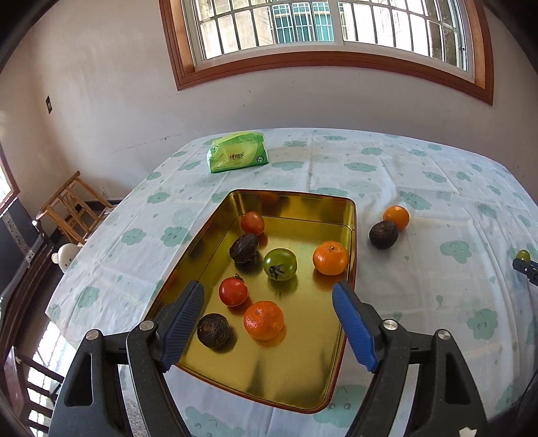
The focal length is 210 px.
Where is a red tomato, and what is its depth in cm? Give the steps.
Location: (253, 223)
Edges: (241, 220), (264, 225)
Size in pixels = √((264 - 241)² + (225 - 220)²) = 24 px
Physical size ≈ 3.2 cm
Distance = focal length × physical size / size in pixels = 210 × 3.2 / 24 = 28.0 cm
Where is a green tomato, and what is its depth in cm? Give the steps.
Location: (281, 261)
Edges: (263, 264), (297, 264)
Size in pixels = 297 - 263 = 34 px
Physical size ≈ 3.6 cm
Distance = focal length × physical size / size in pixels = 210 × 3.6 / 34 = 22.2 cm
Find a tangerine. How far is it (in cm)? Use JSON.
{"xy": [264, 316], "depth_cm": 17.3}
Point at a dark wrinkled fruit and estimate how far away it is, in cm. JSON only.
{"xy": [383, 234], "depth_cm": 22.9}
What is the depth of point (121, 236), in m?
0.342
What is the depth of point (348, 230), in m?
0.271
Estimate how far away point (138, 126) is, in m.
0.983
